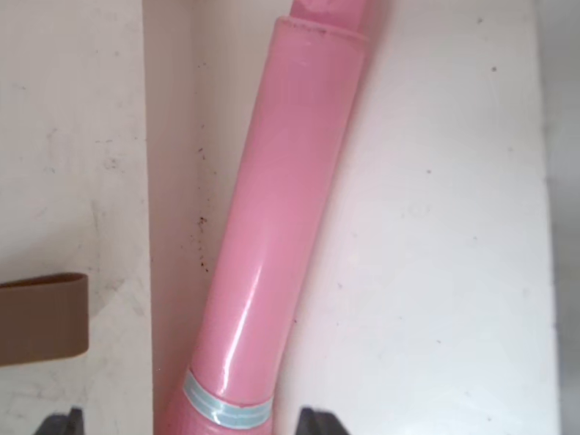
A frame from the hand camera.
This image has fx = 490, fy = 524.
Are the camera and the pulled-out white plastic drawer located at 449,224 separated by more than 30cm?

nope

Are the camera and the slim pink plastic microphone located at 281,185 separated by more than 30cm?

nope

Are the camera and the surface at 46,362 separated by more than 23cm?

nope

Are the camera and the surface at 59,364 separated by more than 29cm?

nope

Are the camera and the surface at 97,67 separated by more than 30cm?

nope

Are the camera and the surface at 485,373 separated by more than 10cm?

yep

